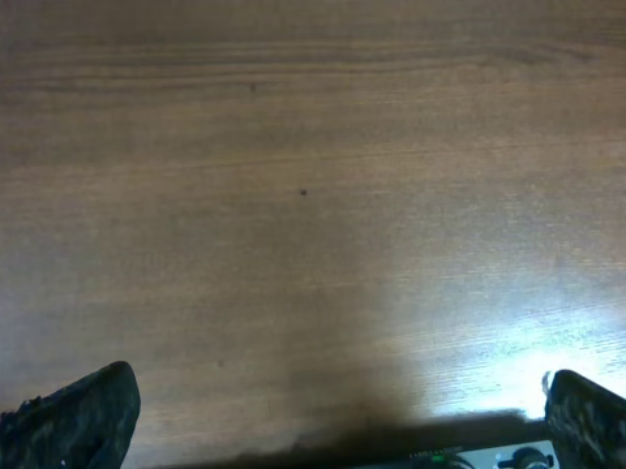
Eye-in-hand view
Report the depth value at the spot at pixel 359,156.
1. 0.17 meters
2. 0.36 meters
2. 0.36 meters

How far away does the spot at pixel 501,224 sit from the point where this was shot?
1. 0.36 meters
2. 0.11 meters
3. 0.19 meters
1. 0.36 meters

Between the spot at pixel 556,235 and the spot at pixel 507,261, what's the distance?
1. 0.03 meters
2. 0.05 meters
2. 0.05 meters

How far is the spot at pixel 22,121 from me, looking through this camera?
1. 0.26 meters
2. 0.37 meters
2. 0.37 meters

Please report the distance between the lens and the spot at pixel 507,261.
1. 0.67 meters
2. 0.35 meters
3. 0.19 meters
2. 0.35 meters

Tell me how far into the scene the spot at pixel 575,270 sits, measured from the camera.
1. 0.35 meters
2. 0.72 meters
1. 0.35 meters

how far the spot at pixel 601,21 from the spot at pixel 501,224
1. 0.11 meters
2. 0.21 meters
2. 0.21 meters

